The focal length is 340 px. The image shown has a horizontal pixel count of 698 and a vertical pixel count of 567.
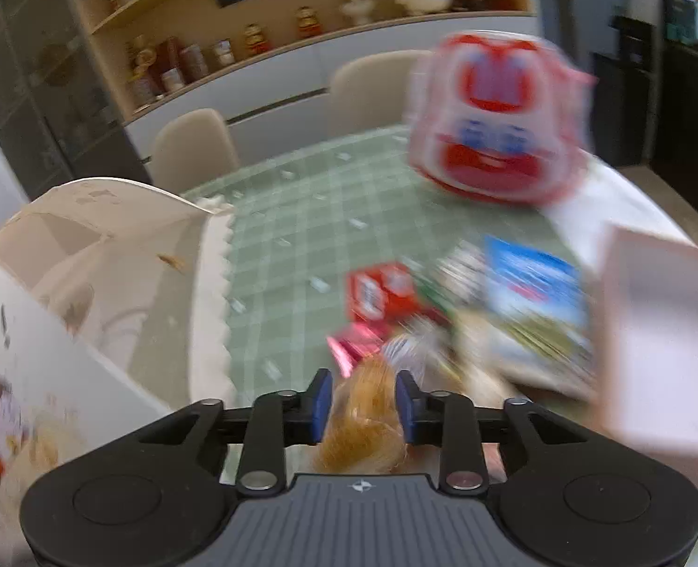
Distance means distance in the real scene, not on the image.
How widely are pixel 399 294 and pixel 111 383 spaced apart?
11.05 inches

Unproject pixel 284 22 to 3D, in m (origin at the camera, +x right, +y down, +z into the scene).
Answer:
(-0.281, -1.095, 1.147)

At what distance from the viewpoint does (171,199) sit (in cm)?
50.3

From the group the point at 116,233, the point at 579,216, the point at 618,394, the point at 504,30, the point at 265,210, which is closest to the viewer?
the point at 618,394

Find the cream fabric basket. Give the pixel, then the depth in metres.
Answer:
(100, 269), 0.604 metres

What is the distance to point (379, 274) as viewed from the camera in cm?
36.6

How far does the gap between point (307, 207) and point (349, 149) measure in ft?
0.472

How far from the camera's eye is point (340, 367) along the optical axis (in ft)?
0.944

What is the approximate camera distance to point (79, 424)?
0.219 meters

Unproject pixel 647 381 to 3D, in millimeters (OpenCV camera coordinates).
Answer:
(245, 78, 200)

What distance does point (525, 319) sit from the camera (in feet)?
0.785

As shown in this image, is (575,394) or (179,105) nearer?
(575,394)

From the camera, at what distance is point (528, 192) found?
35.9 centimetres

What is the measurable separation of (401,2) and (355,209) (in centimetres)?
115.8

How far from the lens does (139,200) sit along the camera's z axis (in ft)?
1.646

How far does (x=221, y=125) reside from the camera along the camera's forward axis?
0.919m

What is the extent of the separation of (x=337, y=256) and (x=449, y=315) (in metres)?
0.162

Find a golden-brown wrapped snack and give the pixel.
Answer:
(364, 418)

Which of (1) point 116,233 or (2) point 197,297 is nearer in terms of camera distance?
(2) point 197,297
